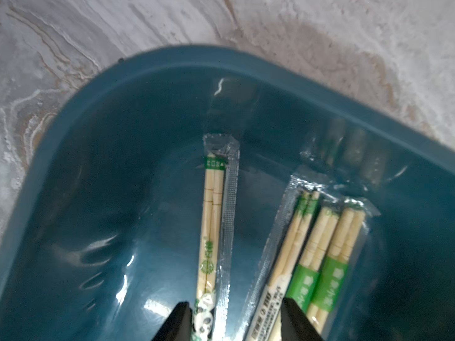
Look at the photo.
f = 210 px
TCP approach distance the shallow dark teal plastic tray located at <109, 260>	28 mm
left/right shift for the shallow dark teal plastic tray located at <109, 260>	73 mm to the left
